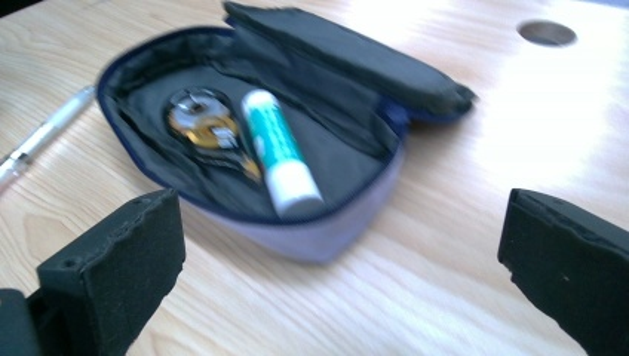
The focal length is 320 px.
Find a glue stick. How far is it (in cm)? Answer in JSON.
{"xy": [294, 190], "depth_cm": 16.6}
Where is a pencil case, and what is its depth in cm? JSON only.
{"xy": [352, 89], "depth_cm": 21.0}
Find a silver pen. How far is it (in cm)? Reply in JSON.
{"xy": [18, 159], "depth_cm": 22.5}
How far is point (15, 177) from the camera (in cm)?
22.3
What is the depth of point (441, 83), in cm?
20.3
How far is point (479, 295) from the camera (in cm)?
16.0
